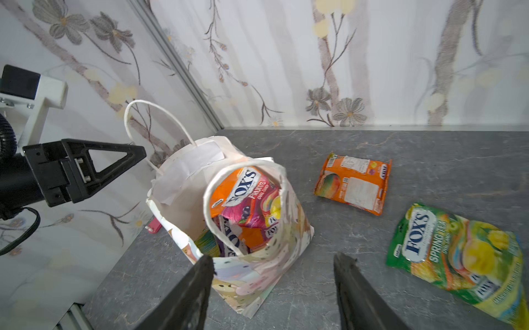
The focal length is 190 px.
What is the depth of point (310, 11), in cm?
45.6
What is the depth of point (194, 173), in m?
0.364
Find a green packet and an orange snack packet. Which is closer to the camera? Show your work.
Green packet: at (458, 252), depth: about 29.0 cm
Orange snack packet: at (353, 179), depth: about 44.0 cm
Compare the depths: 29.0 < 44.0
Closer: green packet
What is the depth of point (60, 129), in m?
0.494
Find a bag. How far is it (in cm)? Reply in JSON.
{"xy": [191, 173], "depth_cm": 36.1}
